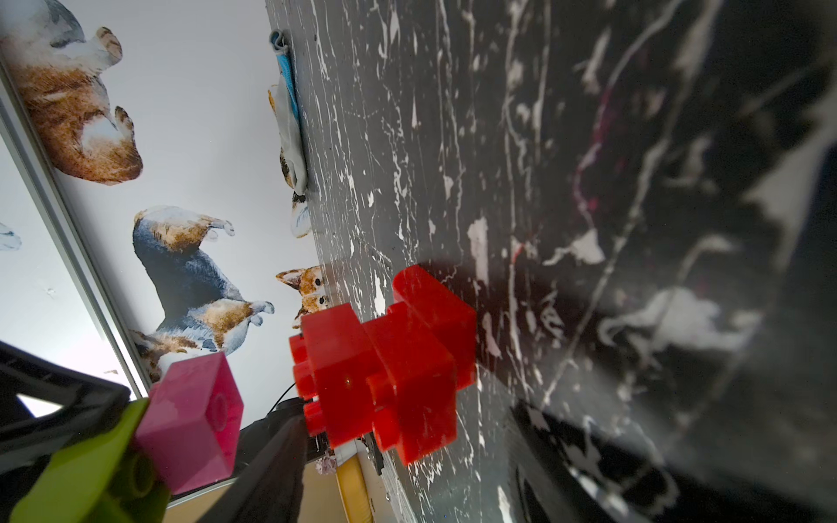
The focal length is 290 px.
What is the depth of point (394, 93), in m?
0.127
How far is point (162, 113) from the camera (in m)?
0.535
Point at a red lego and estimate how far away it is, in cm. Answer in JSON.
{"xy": [385, 371], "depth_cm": 8.6}
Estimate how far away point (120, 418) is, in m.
0.092
